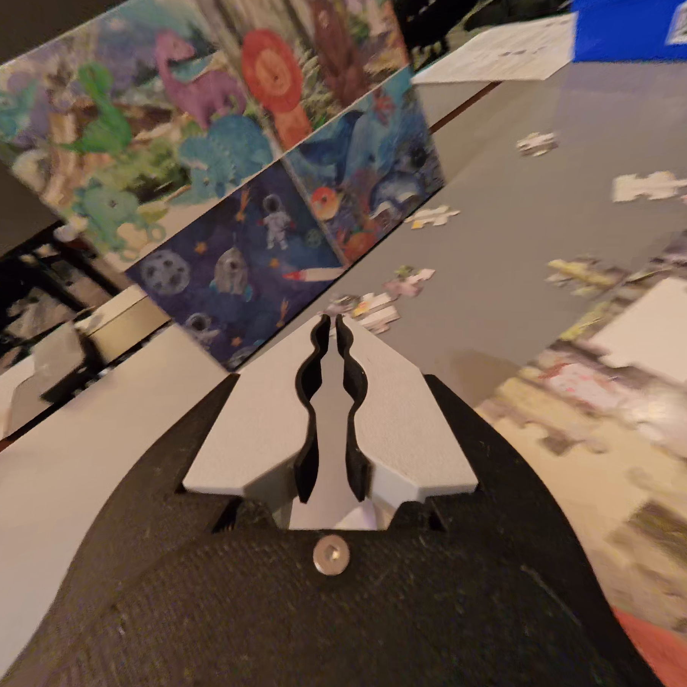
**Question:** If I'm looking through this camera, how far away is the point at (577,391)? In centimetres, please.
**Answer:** ~17.1 cm

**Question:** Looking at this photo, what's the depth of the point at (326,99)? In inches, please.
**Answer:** ~10.0 in

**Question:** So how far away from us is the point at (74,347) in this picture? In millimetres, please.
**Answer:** ~355 mm

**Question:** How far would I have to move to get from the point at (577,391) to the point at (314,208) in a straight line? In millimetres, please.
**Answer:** ~235 mm

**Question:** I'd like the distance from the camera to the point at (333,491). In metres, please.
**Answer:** ~0.181 m

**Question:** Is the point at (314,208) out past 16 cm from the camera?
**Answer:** Yes

